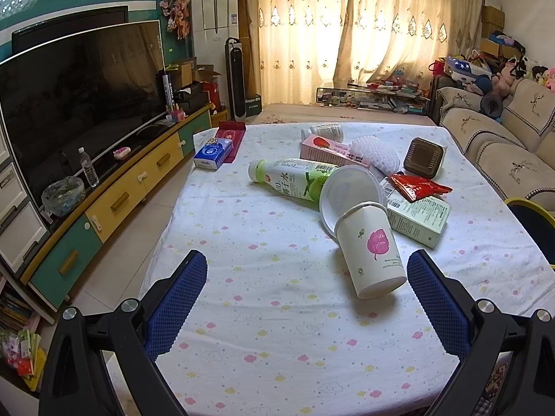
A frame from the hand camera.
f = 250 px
Picture a shutter sliding down over the image from the top. Which gets covered first: the green-label bottle at 294,177 or the pink leaf?

the green-label bottle

Is the green-label bottle at 294,177's pixel column index in the image higher than the pink leaf's?

no

If the camera were focused on the pink leaf, would switching to the green-label bottle at 294,177 mean focusing farther away?

yes

Going left to right through the image, is the green-label bottle at 294,177 the first of the green-label bottle at 294,177 and the red sachet at 416,187 you would count?

yes

